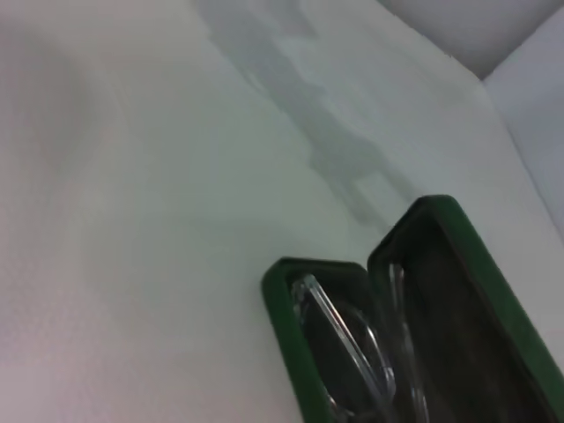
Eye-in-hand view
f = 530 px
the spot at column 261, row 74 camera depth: 39.1 centimetres
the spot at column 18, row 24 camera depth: 26.7 centimetres
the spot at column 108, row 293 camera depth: 21.7 centimetres
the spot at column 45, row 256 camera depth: 20.9 centimetres
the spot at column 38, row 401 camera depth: 17.9 centimetres
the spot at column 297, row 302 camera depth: 25.9 centimetres
